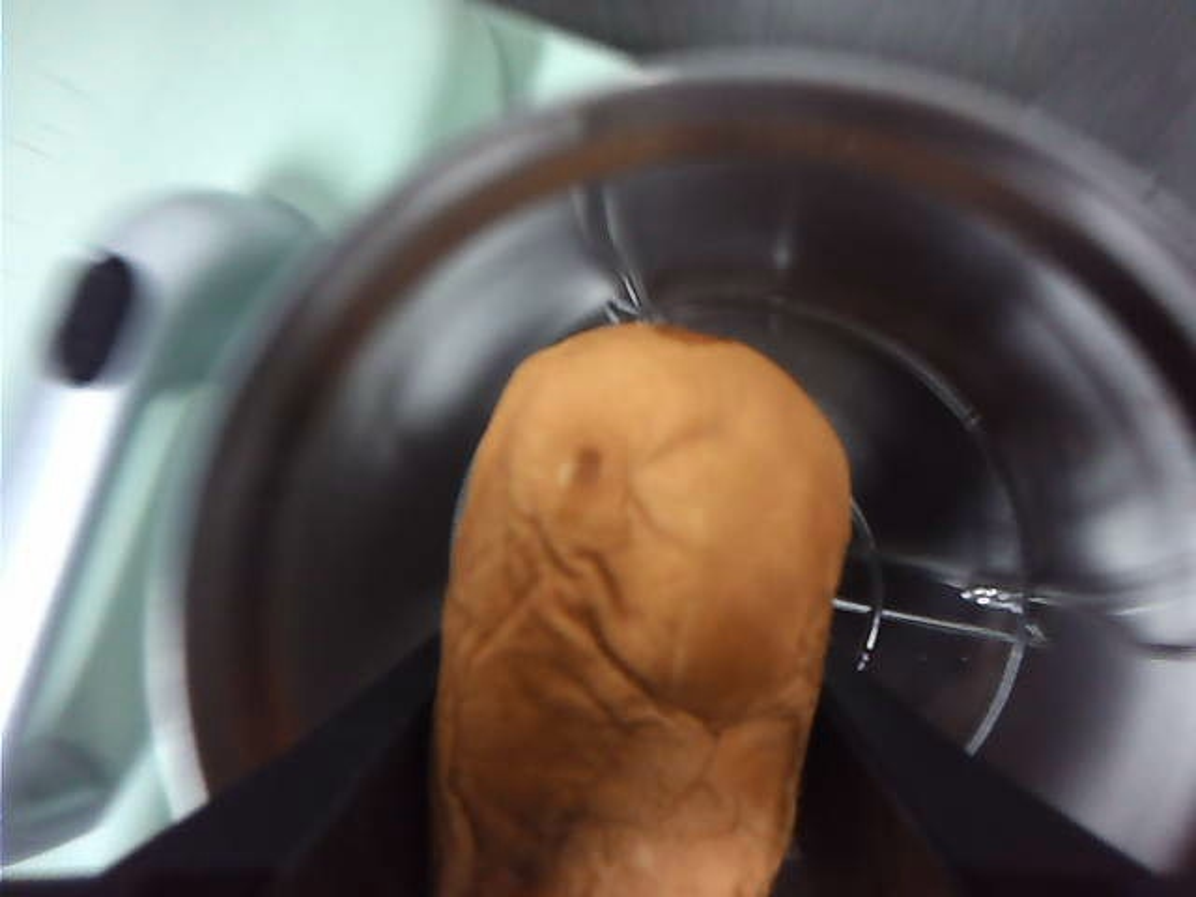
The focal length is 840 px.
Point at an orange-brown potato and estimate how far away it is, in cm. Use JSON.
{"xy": [654, 531], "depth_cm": 8.5}
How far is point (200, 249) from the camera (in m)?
0.142
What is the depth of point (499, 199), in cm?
13.3
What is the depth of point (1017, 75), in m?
0.227
